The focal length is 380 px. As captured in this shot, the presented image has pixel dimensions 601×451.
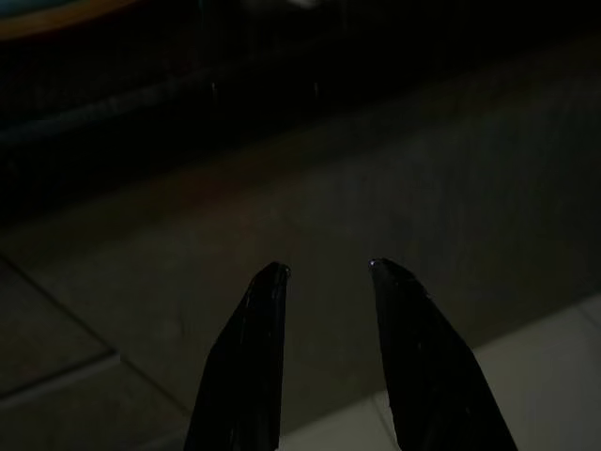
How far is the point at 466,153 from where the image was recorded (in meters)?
0.350

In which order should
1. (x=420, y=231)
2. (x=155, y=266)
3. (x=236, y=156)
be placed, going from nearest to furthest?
1. (x=236, y=156)
2. (x=155, y=266)
3. (x=420, y=231)

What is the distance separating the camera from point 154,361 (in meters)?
0.408

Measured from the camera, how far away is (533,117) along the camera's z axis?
349 millimetres

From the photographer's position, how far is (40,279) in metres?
0.283

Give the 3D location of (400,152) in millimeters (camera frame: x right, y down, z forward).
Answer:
(82, -59, 319)

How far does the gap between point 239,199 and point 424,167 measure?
0.169 metres

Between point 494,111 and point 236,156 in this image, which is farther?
point 494,111

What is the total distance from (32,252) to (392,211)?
0.297 metres

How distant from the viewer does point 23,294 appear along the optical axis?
288mm

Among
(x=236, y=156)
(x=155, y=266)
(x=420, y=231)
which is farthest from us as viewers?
(x=420, y=231)

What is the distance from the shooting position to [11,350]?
32.7 cm

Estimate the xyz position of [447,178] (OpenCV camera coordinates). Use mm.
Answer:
(139, -43, 363)

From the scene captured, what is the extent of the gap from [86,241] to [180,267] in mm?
76

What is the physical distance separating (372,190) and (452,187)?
95 mm

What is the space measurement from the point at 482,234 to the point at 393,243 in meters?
0.134

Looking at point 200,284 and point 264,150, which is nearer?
point 264,150

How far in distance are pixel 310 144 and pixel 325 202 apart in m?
0.063

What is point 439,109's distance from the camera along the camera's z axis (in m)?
0.302

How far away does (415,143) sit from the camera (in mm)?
317

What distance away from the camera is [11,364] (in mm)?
338

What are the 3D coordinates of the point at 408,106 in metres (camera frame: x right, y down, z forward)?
(0.082, -0.089, 0.290)

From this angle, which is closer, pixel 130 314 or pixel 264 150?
pixel 264 150
